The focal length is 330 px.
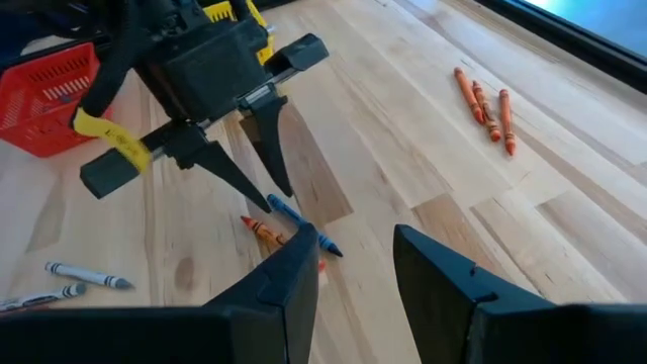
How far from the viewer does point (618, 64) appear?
13.63 inches

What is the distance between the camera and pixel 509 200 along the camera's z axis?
0.908 ft

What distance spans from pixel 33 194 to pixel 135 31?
0.993ft

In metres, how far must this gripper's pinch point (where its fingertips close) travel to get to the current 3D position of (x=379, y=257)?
0.160

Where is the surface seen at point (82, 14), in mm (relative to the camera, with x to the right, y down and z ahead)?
(-133, -90, 174)

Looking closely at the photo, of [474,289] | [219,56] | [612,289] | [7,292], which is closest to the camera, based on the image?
[474,289]

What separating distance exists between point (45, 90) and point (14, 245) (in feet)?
0.822

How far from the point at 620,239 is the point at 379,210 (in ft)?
0.592

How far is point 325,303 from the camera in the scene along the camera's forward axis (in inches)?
9.62

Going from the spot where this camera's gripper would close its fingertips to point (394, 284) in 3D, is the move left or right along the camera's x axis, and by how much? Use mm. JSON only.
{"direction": "right", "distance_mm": 38}

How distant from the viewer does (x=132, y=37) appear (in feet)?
0.593

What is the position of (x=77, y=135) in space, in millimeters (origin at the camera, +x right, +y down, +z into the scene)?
(-309, -56, 397)

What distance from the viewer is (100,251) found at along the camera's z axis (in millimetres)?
303

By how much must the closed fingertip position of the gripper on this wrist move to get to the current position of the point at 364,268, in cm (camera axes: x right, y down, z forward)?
(1.6, 4.9, 14.8)

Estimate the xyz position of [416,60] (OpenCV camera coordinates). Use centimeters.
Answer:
(11.0, -15.6, 41.9)

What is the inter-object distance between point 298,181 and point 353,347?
6.19 inches

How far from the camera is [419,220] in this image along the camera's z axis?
27.6 centimetres

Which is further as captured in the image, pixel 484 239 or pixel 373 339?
pixel 484 239

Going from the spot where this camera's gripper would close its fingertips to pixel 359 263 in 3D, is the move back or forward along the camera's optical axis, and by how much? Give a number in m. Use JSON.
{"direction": "forward", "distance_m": 0.151}

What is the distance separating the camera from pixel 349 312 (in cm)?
23.8

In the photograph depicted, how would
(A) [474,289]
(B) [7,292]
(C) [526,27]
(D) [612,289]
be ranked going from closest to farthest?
(A) [474,289]
(D) [612,289]
(B) [7,292]
(C) [526,27]

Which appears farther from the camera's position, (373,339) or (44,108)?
(44,108)

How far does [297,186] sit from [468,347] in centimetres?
26.5

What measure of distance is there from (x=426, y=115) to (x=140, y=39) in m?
0.271

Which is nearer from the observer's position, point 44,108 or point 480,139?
point 480,139

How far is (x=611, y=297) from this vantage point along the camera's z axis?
8.65 inches

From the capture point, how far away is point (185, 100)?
0.173 m
